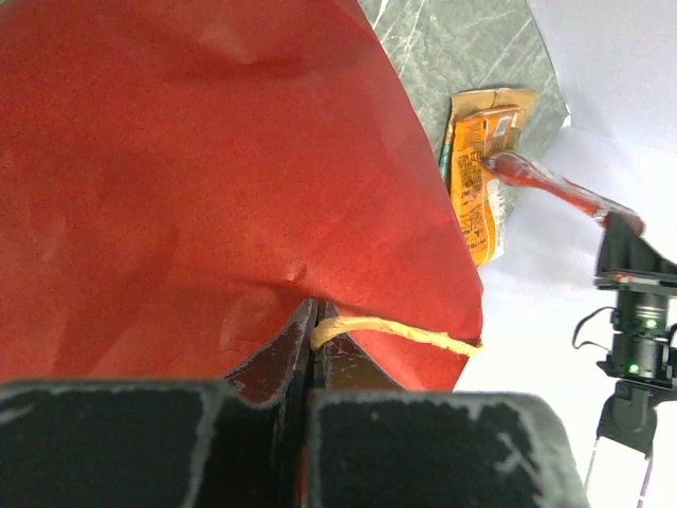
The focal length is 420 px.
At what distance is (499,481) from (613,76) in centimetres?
84.4

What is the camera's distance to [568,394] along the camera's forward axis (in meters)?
0.82

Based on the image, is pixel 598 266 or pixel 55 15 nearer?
pixel 55 15

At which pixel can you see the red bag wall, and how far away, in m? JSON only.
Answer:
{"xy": [202, 180], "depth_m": 0.159}

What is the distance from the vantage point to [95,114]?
15.4 centimetres

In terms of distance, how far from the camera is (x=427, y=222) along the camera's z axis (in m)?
0.18

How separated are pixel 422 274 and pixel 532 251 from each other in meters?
0.84

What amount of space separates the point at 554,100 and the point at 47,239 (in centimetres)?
88.3

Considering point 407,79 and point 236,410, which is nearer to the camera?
point 236,410

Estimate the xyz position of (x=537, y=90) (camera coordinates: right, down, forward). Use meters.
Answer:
(0.359, -0.298, 0.735)

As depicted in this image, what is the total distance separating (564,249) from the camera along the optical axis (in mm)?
871

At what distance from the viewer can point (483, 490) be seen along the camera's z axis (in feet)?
0.10

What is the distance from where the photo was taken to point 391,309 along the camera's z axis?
0.16 meters

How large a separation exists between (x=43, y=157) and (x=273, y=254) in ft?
0.31

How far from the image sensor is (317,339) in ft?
0.34

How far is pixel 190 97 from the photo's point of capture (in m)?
0.16

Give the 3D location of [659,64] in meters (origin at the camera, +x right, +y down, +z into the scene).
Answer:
(0.461, -0.276, 0.586)

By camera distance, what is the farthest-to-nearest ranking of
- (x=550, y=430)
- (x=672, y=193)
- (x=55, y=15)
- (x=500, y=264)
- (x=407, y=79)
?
(x=500, y=264) → (x=672, y=193) → (x=407, y=79) → (x=55, y=15) → (x=550, y=430)
